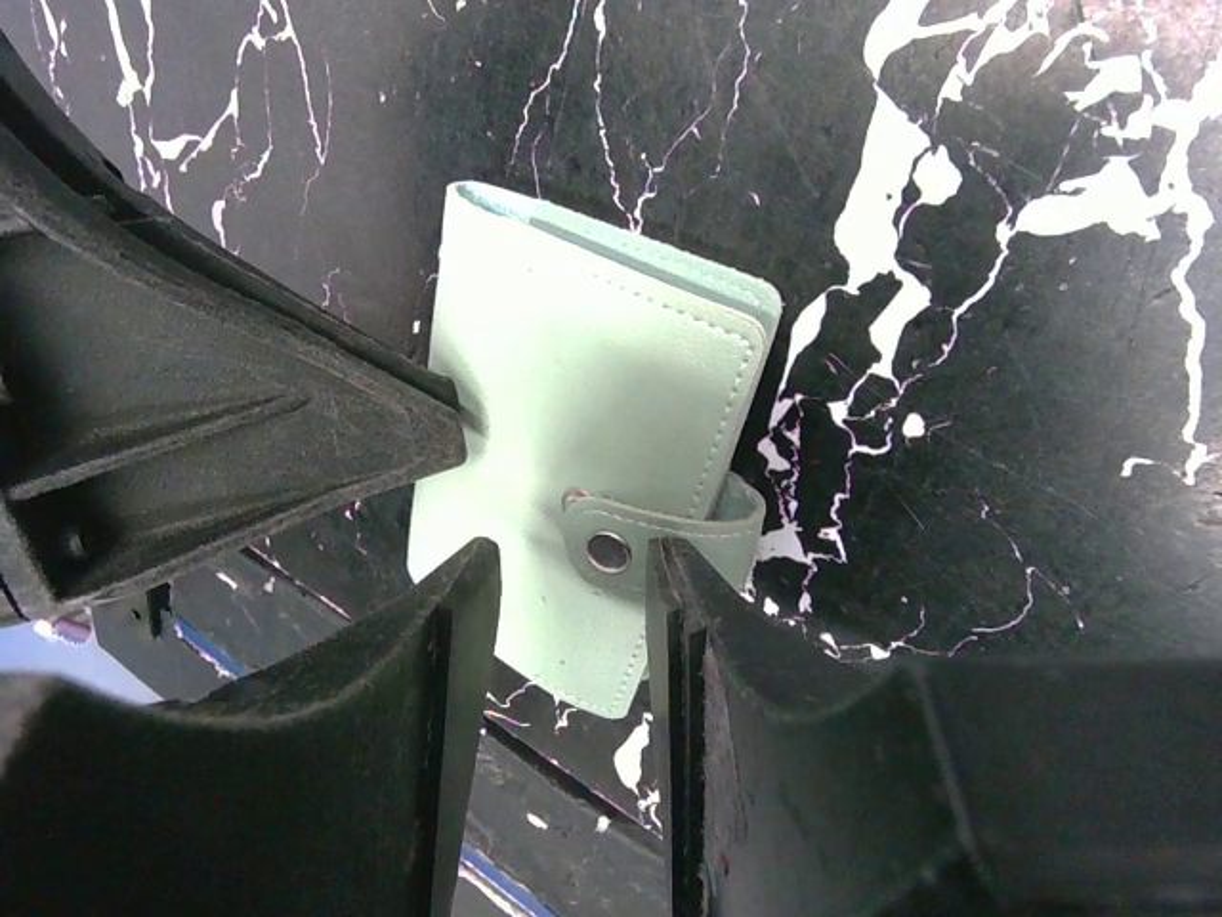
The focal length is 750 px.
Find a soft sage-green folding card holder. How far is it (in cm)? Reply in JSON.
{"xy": [604, 352], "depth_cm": 14.4}
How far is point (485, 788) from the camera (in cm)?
25.6
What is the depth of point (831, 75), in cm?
12.4
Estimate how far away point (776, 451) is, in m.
0.154
